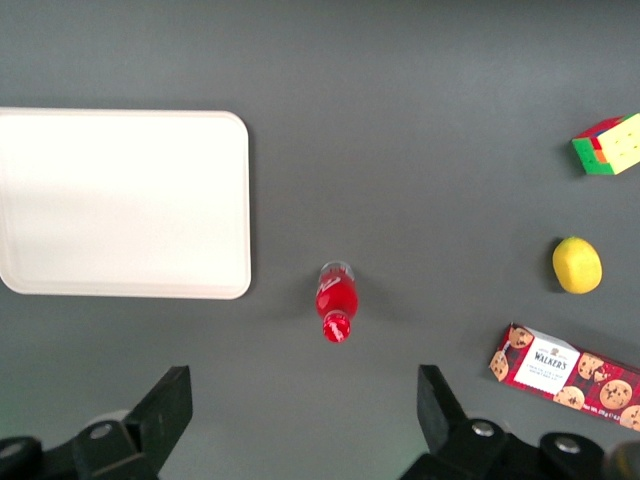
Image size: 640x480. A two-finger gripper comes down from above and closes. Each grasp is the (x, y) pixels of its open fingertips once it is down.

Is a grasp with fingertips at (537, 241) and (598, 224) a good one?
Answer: No

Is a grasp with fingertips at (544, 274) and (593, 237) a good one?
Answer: Yes

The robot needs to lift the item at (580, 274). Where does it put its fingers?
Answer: [[561, 293], [582, 234]]

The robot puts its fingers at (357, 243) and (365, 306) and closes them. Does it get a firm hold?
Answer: No

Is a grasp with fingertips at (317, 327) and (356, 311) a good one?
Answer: Yes

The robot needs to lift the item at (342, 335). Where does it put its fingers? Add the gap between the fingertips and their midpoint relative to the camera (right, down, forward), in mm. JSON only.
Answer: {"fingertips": [[313, 319], [358, 317]], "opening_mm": 50, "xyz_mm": [12, 86, 423]}

